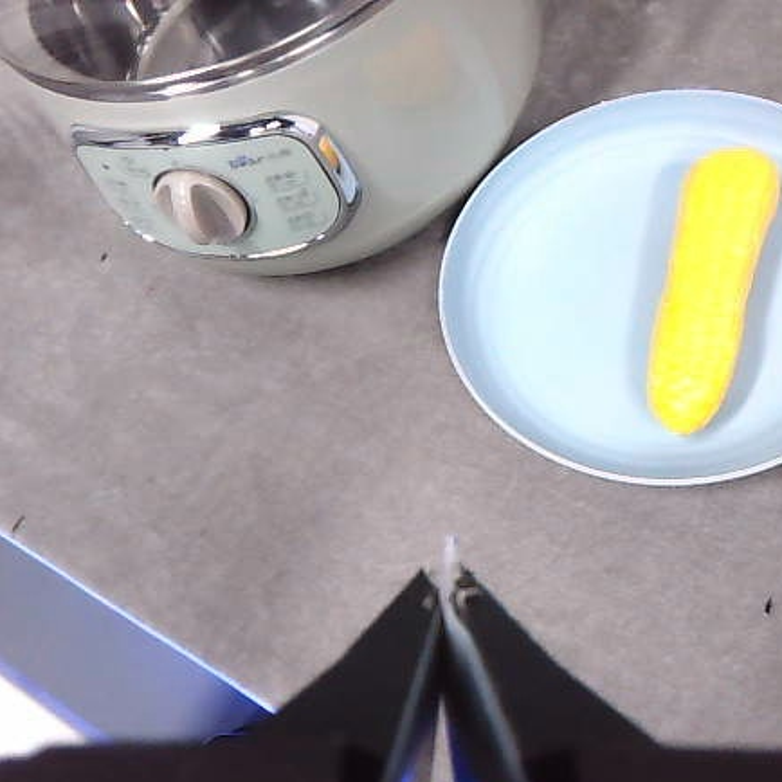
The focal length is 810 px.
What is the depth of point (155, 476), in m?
0.40
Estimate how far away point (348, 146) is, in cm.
33.6
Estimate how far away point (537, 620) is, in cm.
32.8
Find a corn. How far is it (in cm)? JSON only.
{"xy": [714, 287], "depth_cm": 33.3}
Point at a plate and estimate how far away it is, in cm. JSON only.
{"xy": [541, 305], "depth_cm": 38.3}
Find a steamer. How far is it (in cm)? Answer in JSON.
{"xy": [395, 128], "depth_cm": 34.2}
